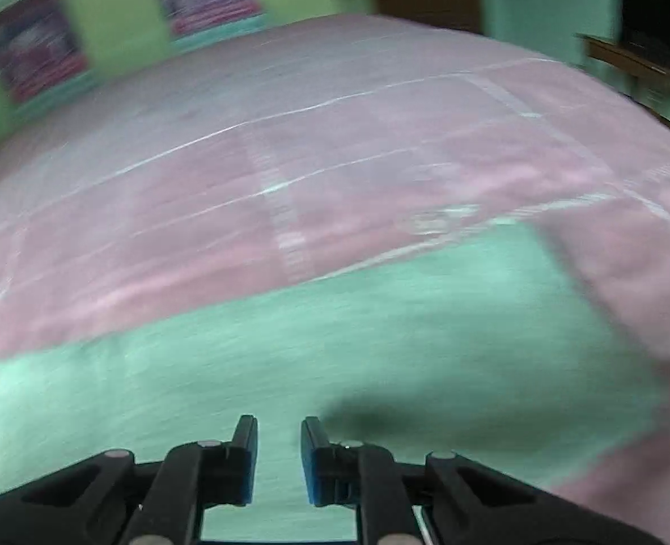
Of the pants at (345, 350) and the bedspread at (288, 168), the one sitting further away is the bedspread.
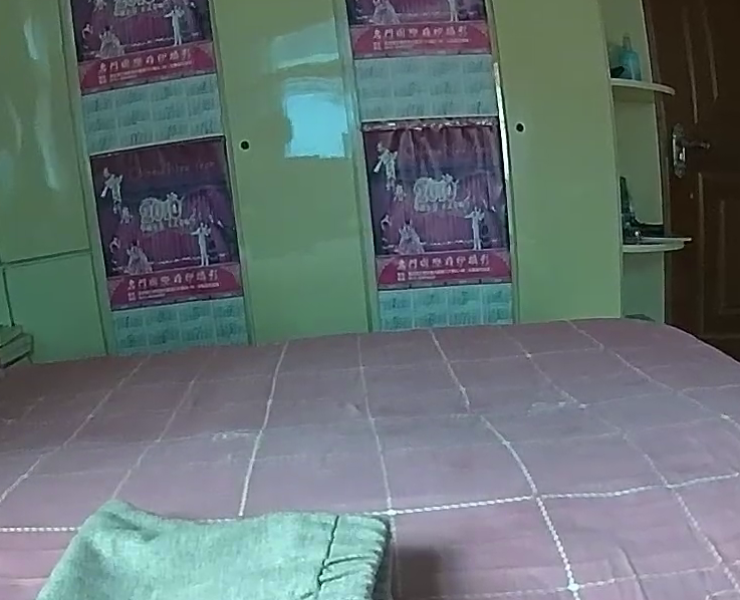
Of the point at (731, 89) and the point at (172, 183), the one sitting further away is the point at (731, 89).
